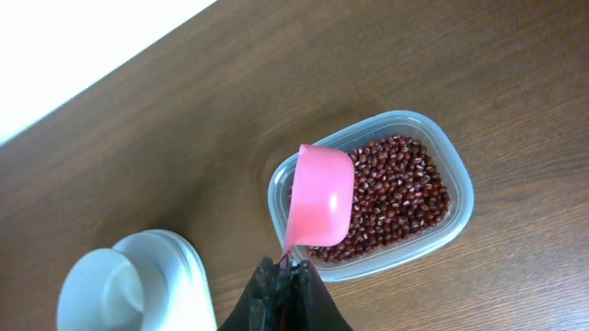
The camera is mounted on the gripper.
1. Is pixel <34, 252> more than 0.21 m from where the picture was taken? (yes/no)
yes
